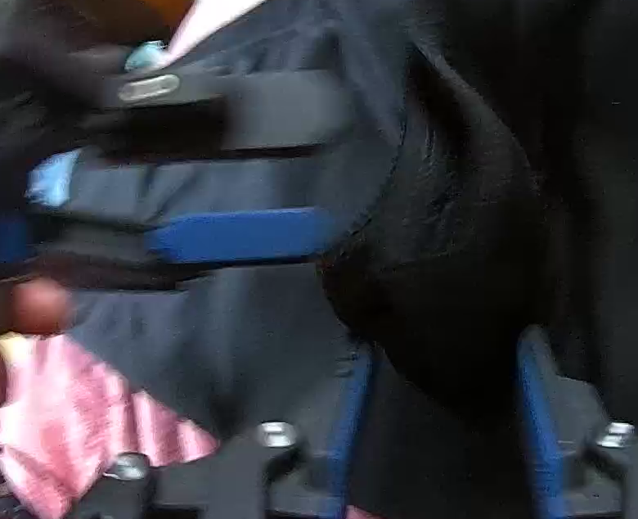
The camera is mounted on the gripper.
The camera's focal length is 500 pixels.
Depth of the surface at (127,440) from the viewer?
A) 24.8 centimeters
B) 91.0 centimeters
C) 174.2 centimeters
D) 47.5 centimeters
A
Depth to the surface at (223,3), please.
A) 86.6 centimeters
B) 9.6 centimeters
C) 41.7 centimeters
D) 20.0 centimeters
C
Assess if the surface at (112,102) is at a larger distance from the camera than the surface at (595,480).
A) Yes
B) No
A
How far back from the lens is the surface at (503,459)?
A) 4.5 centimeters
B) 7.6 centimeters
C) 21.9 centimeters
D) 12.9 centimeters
D
